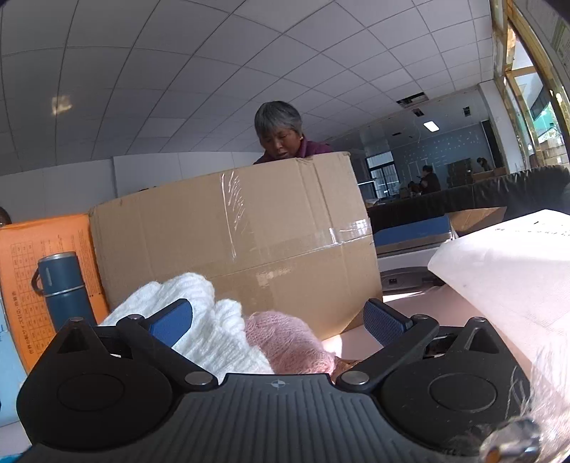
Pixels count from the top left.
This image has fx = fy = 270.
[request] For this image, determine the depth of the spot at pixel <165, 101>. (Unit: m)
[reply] 2.57
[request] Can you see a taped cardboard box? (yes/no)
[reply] yes
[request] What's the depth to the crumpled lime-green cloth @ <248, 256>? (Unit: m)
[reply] no crumpled lime-green cloth in view
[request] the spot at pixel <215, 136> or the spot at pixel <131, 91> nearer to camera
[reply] spot at pixel <131, 91>
